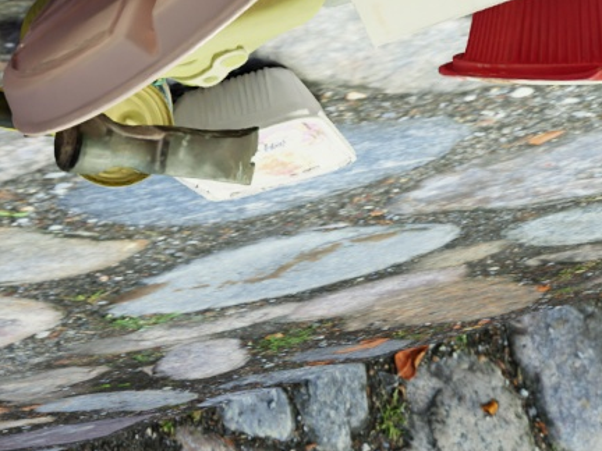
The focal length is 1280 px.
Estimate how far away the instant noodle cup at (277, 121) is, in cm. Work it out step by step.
Opposite edges: (176, 178), (342, 133)
True size across the view ≈ 14.1 cm
Size in the image = √((342 - 176)² + (178 - 133)²) = 172 px
Depth = focal length · true size / size in the image = 1280 · 14.1 / 172 = 104.9 cm
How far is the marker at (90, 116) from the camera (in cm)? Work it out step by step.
Opposite edges: (16, 130), (170, 116)
True size across the view ≈ 12.3 cm
Size in the image = √((170 - 16)² + (130 - 116)²) = 155 px
Depth = focal length · true size / size in the image = 1280 · 12.3 / 155 = 101.6 cm
